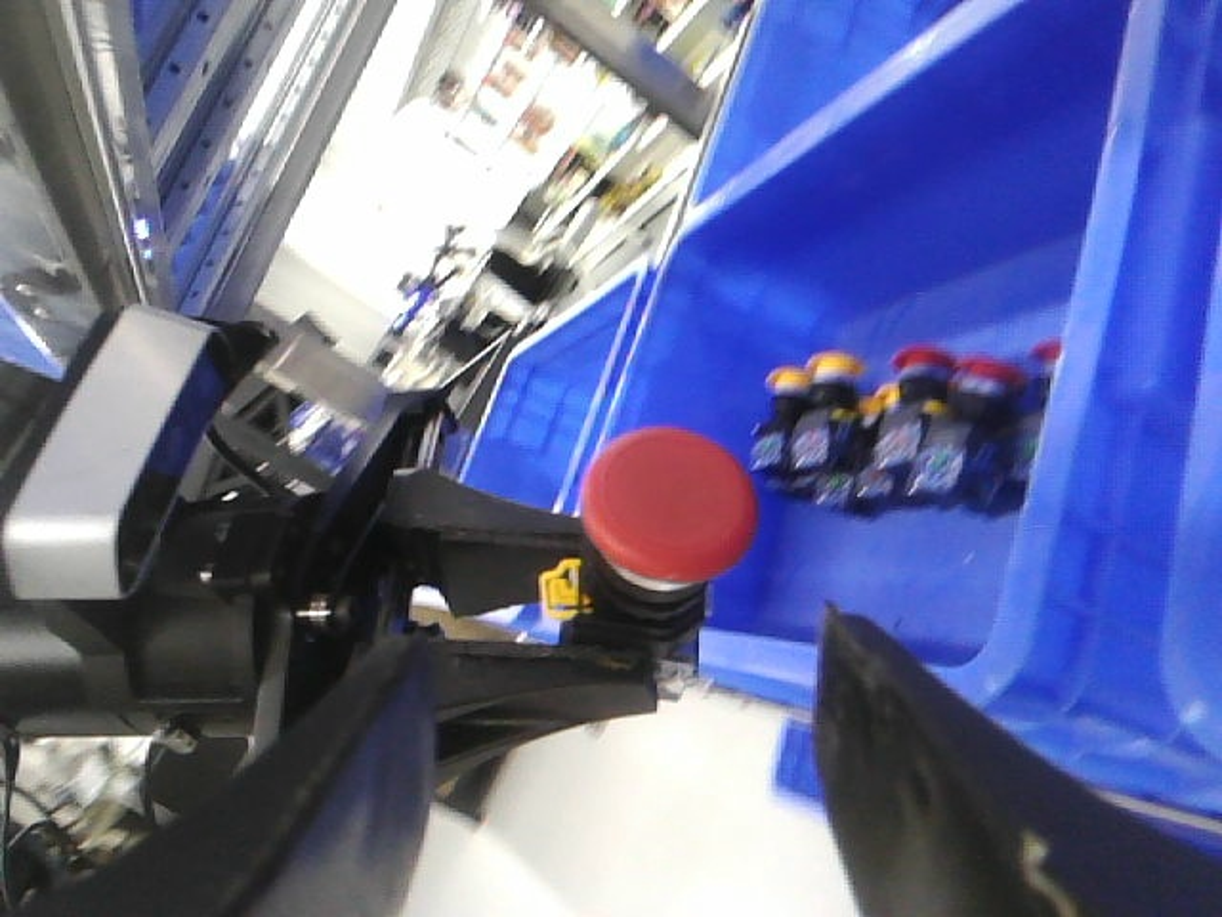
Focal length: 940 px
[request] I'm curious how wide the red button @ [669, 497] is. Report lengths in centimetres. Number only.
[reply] 3.6
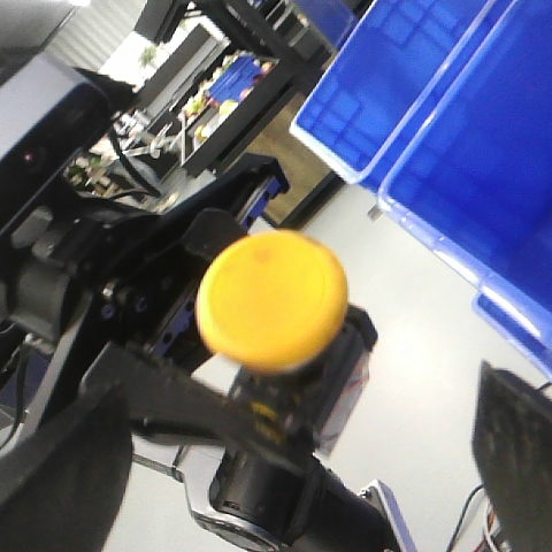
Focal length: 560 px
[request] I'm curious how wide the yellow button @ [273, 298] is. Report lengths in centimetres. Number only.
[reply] 3.8
